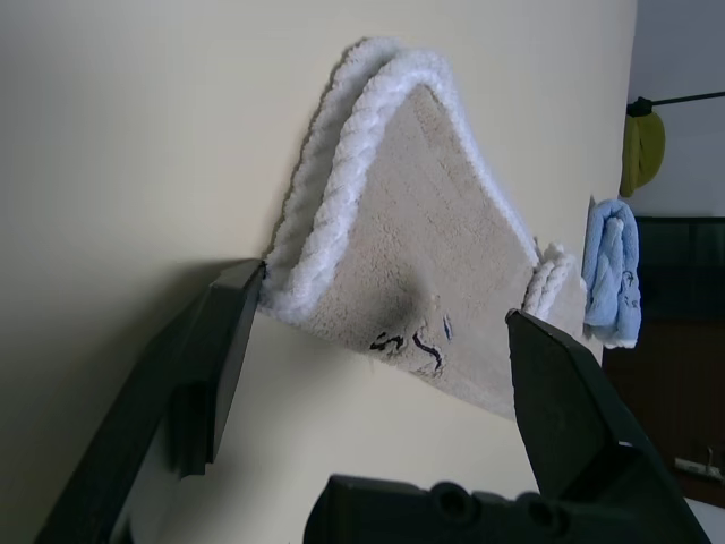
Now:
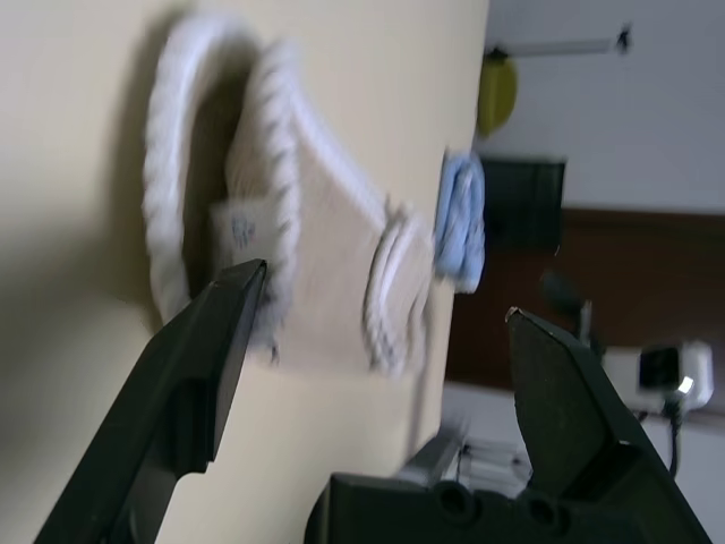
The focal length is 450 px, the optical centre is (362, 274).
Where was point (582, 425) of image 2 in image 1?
on the gripper
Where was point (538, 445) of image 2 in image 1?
on the gripper
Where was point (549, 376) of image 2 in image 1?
on the gripper
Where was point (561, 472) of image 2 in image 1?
on the gripper
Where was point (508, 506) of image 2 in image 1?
on the gripper
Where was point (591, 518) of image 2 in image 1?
on the gripper
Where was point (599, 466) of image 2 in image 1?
on the gripper
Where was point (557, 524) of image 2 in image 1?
on the gripper
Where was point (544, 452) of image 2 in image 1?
on the gripper
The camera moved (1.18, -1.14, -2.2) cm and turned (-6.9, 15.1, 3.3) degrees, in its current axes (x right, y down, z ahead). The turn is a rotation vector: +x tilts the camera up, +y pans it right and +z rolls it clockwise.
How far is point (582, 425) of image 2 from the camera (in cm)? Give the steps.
Match in image 1: it moves with the camera, so can't triangulate
Depth ≈ 8.8 cm
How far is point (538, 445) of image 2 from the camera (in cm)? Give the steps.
Match in image 1: it moves with the camera, so can't triangulate
Depth ≈ 10.4 cm
